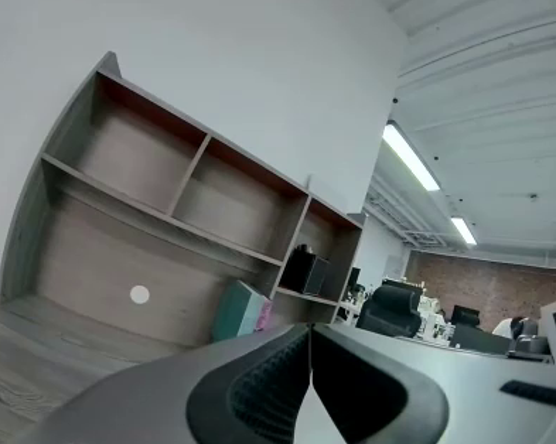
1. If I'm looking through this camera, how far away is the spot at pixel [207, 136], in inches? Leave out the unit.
18.4
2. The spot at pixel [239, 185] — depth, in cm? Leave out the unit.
64.1
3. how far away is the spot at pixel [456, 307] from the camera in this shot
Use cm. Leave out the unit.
337.7
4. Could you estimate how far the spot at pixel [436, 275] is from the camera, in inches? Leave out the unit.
177.7
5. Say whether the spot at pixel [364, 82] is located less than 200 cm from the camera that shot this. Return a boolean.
true
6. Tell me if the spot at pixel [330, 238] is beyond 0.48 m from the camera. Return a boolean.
true
